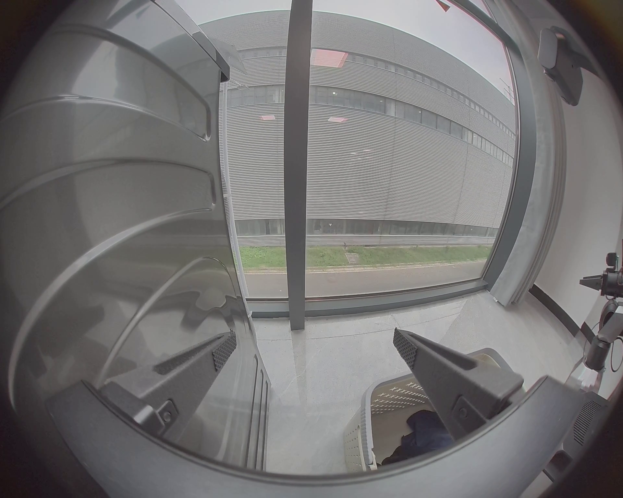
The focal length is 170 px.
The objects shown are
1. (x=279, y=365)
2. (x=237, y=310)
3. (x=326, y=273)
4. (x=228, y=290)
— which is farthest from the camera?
(x=326, y=273)

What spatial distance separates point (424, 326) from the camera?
729mm

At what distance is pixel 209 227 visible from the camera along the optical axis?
0.189 meters

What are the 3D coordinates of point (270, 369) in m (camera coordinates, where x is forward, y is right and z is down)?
(0.556, -0.156, 0.464)

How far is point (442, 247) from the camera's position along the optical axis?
2.695 feet

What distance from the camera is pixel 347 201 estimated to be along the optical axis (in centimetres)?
66.6

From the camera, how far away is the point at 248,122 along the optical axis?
1.543 ft

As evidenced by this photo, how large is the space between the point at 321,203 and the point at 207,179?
522 mm

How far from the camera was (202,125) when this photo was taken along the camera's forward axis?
0.145 metres

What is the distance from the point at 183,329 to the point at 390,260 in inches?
34.22

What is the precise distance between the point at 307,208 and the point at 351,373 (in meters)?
0.671

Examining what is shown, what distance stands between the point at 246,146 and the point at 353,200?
1.495ft

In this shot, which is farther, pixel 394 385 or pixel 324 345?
pixel 324 345

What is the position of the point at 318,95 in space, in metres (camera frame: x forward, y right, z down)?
(0.477, 0.025, -0.552)

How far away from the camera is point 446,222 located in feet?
2.473

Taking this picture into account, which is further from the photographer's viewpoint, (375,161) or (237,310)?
(375,161)

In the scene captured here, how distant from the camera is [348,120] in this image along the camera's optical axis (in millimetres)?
525

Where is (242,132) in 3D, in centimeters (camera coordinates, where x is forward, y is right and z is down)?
(48.4, -23.4, -40.1)

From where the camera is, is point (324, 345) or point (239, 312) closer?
point (239, 312)

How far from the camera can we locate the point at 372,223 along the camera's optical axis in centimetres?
71.9

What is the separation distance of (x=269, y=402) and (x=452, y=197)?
1198 mm

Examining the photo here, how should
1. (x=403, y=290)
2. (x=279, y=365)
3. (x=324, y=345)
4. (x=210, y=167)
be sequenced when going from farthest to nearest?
(x=403, y=290) → (x=324, y=345) → (x=279, y=365) → (x=210, y=167)

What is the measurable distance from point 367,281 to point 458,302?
69.2 centimetres
